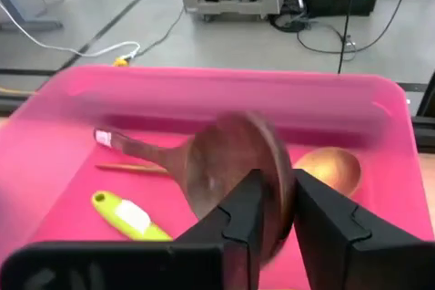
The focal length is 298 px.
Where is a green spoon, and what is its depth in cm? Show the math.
Position in the image: (127, 215)
Opposite edges: (120, 231), (139, 207)
Span in pixels = √((139 − 120)² + (231 − 207)²) = 31 px
Actual span ≈ 2.0 cm
Distance from the camera = focal length × actual span / span in pixels = 298 × 2.0 / 31 = 19.2 cm
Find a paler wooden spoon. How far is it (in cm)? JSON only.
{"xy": [329, 170], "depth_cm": 20.6}
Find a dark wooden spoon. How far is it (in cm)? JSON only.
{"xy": [226, 167], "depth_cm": 11.4}
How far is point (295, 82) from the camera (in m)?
0.212
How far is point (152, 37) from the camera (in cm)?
224.5
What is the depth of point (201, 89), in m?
0.232
